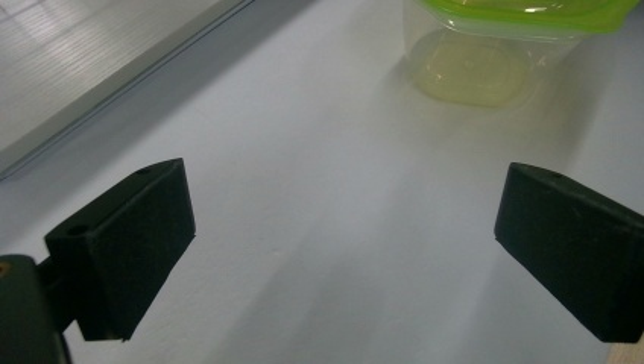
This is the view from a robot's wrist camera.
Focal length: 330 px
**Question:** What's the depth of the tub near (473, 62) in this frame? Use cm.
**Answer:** 20.2 centimetres or so.

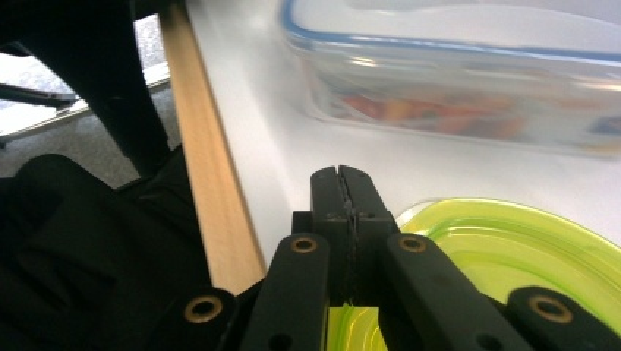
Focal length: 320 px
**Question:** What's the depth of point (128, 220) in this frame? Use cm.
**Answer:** 19.6 centimetres or so.

